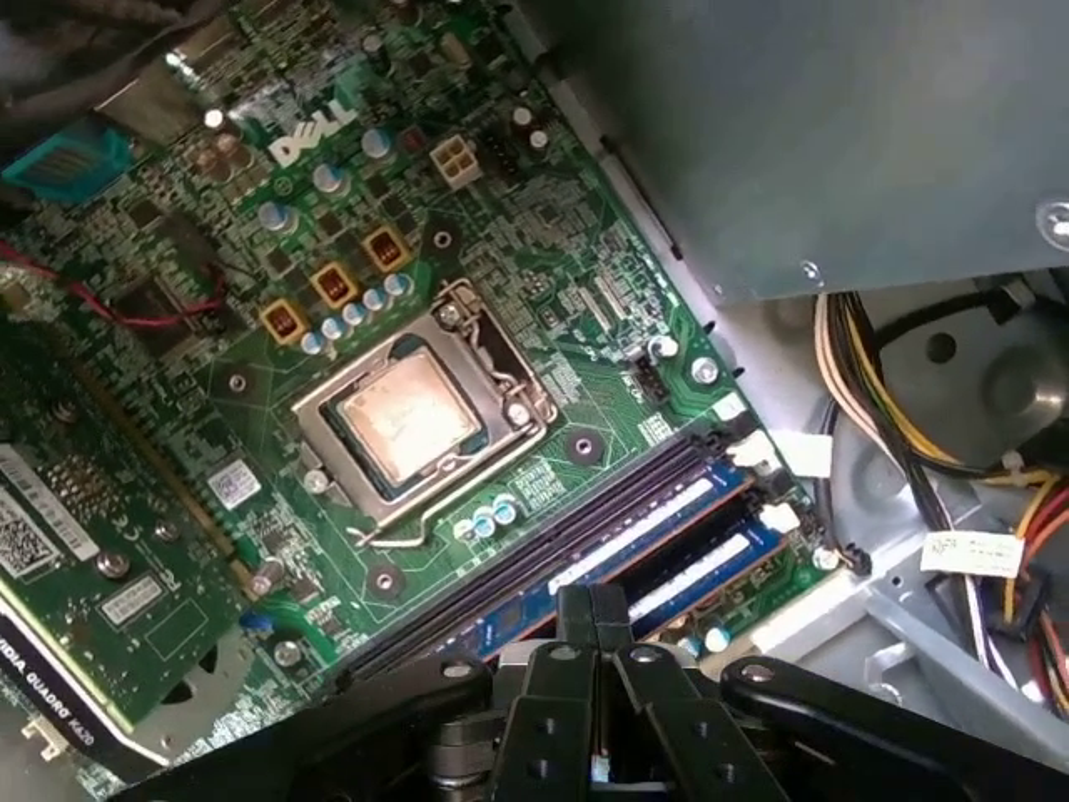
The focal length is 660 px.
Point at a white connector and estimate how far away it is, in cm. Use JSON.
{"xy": [455, 157], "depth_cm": 18.0}
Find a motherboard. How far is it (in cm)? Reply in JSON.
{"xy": [369, 383], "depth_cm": 19.4}
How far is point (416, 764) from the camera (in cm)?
10.0
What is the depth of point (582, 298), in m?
0.198
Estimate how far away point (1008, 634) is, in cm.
19.6
